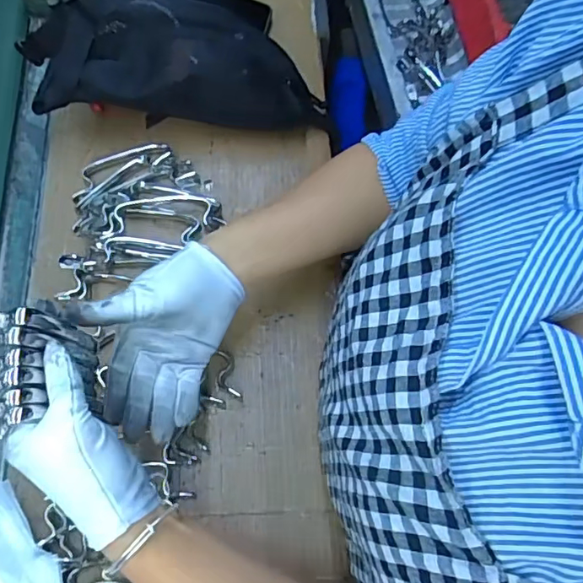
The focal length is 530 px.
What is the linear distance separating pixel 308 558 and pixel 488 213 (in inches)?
13.82

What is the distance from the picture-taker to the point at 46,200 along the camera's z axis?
545 mm

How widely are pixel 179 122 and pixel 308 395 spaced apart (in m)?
0.332

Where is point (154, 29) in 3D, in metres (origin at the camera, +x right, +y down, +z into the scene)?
(-0.140, -0.266, 0.532)

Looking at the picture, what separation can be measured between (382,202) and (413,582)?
0.304 m

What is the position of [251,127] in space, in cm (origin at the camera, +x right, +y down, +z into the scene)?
(-4.6, -18.0, 58.3)

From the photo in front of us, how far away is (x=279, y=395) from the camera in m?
0.493

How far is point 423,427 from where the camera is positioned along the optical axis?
0.258 m

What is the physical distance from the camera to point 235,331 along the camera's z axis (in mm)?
505

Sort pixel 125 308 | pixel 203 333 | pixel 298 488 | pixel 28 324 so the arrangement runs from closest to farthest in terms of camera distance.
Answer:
pixel 28 324 → pixel 125 308 → pixel 203 333 → pixel 298 488

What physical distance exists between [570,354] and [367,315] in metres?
0.124

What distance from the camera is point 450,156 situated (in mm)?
313

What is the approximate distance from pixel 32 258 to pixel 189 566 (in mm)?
346

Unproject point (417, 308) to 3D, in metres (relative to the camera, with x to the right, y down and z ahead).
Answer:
(0.067, 0.009, 0.290)

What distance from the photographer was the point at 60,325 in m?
0.358

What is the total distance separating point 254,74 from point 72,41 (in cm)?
19.4

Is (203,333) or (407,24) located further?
(407,24)

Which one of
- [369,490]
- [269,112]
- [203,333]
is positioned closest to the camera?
[369,490]

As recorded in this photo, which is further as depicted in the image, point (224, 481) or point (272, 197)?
point (272, 197)

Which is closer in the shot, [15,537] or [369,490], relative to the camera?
[369,490]

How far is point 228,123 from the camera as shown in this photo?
577 millimetres

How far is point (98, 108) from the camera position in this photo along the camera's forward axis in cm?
58.1

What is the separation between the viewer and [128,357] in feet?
1.337
